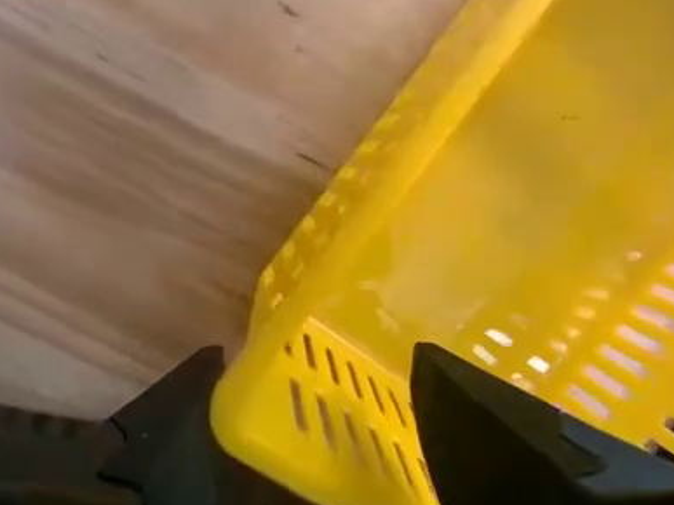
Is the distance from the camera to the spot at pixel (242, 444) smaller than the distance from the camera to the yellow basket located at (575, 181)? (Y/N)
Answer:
Y
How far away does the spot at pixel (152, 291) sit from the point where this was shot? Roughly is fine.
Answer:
roughly 13 centimetres
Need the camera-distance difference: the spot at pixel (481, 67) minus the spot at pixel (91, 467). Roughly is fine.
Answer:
roughly 3 centimetres
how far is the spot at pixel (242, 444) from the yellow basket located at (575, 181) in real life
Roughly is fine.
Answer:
roughly 11 centimetres
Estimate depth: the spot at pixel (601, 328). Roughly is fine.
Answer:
roughly 17 centimetres
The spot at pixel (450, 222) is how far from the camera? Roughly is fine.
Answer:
roughly 15 centimetres
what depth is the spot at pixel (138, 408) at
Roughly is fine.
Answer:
roughly 7 centimetres
